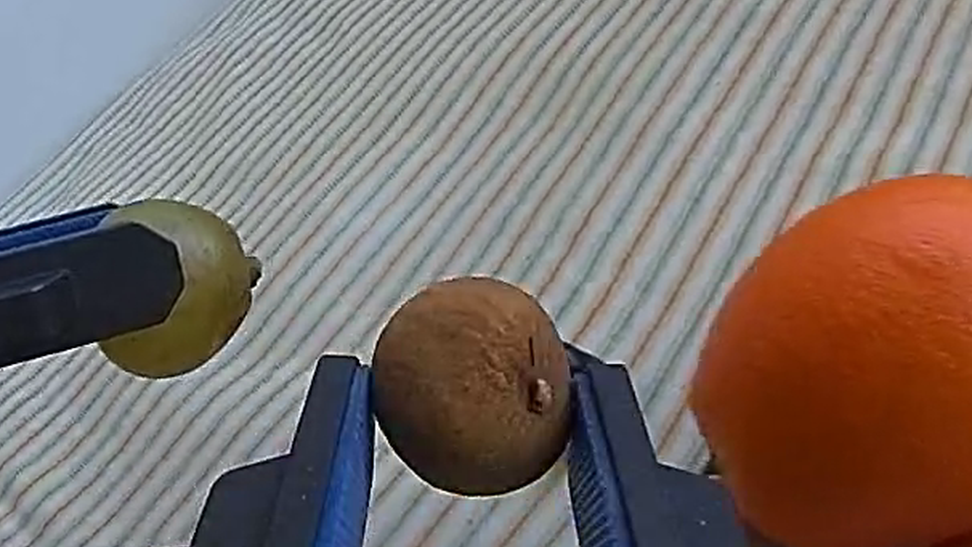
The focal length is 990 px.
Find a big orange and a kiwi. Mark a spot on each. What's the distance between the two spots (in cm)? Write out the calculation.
Big orange: pixel (911, 355), depth ≈ 13.3 cm
Kiwi: pixel (465, 361), depth ≈ 11.3 cm
Difference in the image plane ≈ 6.6 cm
Depth difference = 13.3 − 11.3 = 2.0 cm
Straight-line distance = √(difference in the image plane² + depth difference²) = √(6.6² + 2.0²) = 6.9 cm
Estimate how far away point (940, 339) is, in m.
0.13
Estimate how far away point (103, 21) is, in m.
0.46
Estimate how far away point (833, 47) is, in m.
0.31
